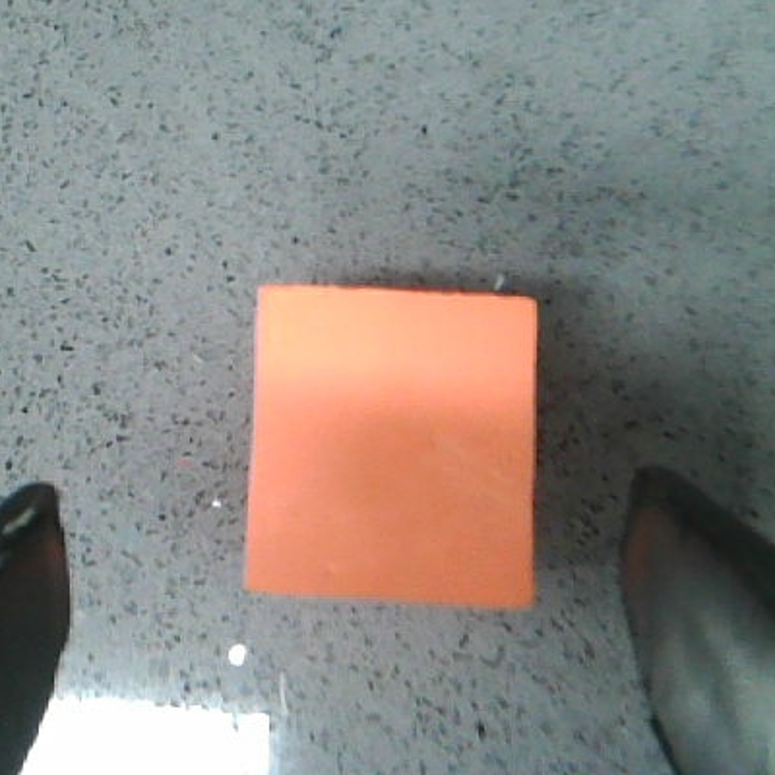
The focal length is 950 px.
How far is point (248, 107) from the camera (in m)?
0.28
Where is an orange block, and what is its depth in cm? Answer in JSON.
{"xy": [394, 396], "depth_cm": 19.7}
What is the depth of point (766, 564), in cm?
9.0
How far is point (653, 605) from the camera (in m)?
0.11
